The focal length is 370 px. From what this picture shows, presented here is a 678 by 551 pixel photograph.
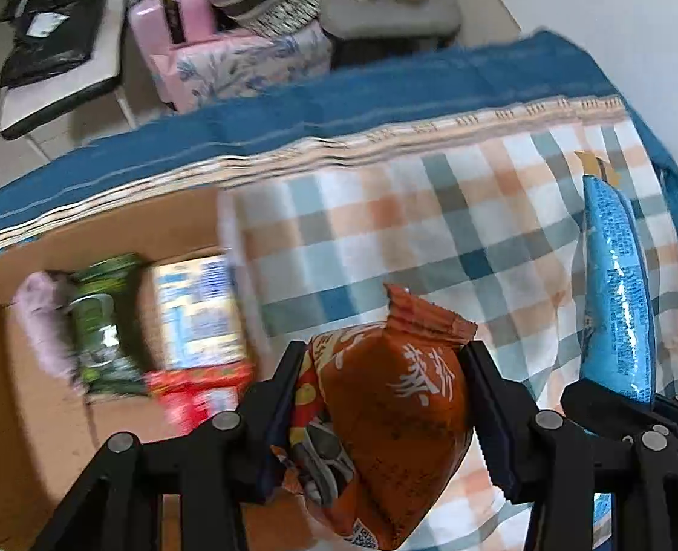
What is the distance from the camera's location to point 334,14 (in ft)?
2.594

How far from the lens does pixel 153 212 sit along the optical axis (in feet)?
0.825

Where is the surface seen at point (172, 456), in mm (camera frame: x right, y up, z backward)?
(-41, -43, -75)

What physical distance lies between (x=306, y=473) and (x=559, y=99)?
50.9 cm

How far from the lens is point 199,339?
272 mm

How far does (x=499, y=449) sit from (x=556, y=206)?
1.215ft

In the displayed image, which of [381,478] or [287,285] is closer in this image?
[381,478]

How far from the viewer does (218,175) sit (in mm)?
349

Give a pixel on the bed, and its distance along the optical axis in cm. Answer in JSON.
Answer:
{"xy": [443, 228], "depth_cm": 36.1}

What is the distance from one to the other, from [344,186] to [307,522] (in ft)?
0.967

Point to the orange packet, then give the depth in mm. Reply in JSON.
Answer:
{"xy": [394, 421], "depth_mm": 86}

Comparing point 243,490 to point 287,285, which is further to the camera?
point 287,285

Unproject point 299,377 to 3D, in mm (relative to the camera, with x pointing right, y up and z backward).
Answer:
(-11, -28, -98)

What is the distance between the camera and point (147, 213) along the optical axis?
0.817ft

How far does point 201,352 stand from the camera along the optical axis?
0.270 meters

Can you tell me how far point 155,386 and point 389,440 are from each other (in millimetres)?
239

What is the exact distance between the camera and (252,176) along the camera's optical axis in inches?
13.92

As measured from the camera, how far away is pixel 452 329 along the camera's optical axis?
0.343 ft

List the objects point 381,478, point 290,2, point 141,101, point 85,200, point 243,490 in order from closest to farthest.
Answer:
point 243,490, point 381,478, point 85,200, point 290,2, point 141,101
